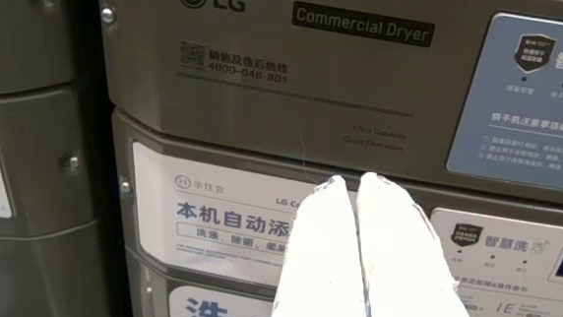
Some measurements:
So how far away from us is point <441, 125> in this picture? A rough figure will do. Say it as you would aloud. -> Thirty-eight centimetres
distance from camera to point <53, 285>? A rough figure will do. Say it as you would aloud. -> Fifty-six centimetres
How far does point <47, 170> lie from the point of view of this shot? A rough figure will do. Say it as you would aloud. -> Fifty centimetres
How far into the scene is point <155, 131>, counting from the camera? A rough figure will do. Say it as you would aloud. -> Forty-three centimetres
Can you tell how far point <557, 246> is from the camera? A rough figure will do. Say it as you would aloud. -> Forty-two centimetres
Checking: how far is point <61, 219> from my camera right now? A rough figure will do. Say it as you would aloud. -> Fifty-three centimetres
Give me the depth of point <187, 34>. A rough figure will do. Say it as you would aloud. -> Thirty-eight centimetres
